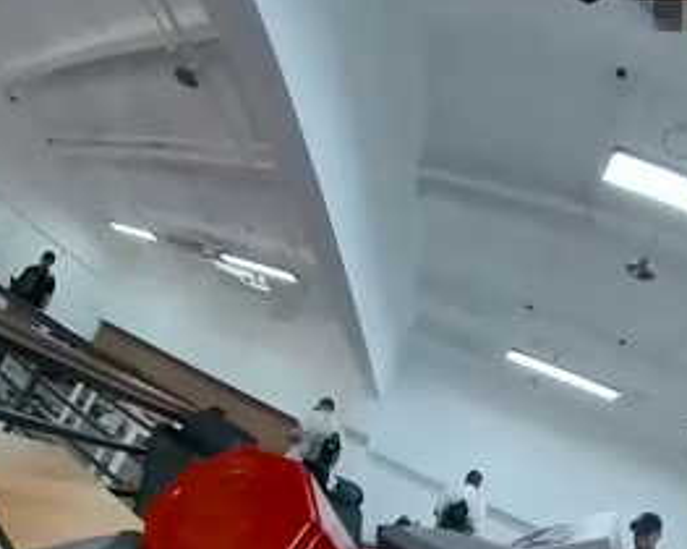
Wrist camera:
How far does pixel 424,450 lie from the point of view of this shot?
~4.50 m
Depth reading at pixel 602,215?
~2.86 m
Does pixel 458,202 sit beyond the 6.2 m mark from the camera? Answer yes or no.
no
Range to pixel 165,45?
~2.95 m
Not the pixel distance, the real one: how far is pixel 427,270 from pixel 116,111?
~3.96 m
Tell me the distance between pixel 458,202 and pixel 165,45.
~2.76 m
